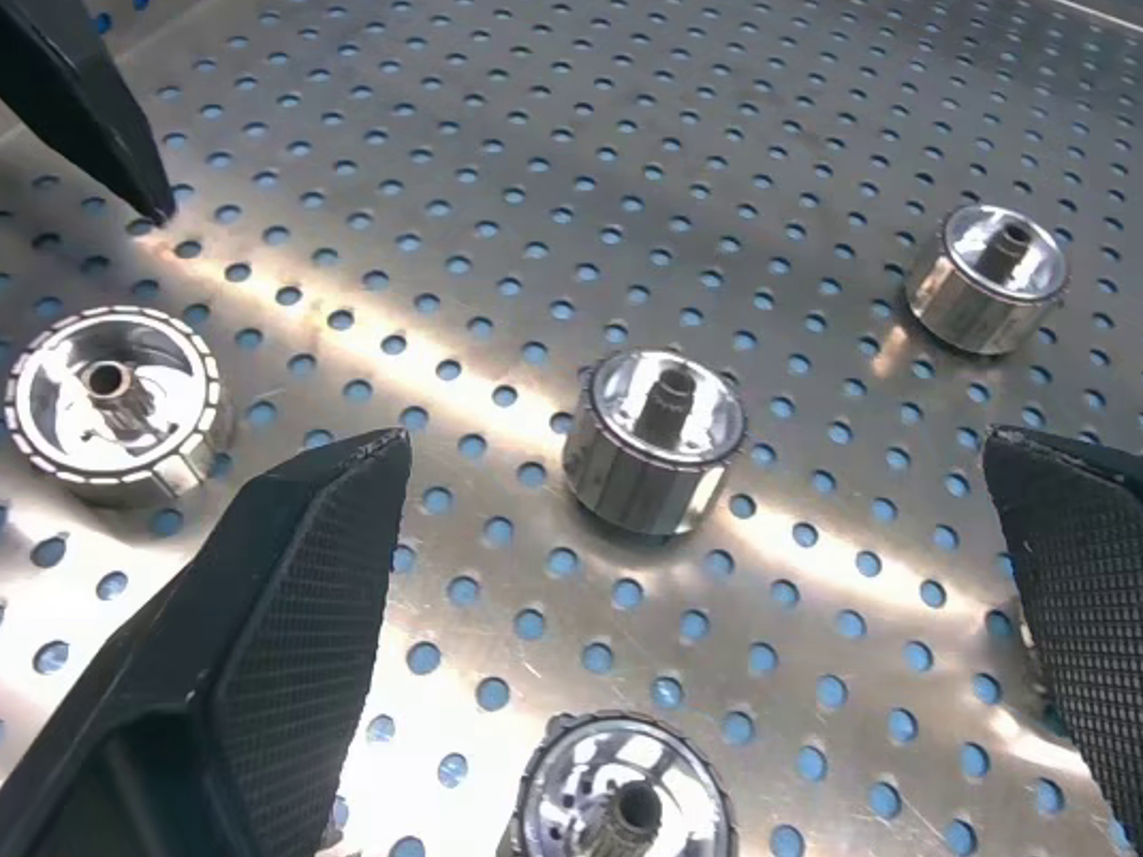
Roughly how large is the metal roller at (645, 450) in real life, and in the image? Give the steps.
Real size ≈ 3.9 cm
Endpoints: (613, 522), (686, 360)
Size in pixels = sqrt((686 - 613)^2 + (522 - 360)^2) = 178 px
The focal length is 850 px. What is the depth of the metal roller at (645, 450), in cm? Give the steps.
Depth = focal length * real size / size in pixels = 850 * 3.9 / 178 = 18.6 cm
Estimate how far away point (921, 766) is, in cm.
17.6
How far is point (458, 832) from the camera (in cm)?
15.4
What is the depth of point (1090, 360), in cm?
25.6
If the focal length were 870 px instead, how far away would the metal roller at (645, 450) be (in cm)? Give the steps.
Depth = focal length * real size / size in pixels = 870 * 3.9 / 178 = 19.1 cm
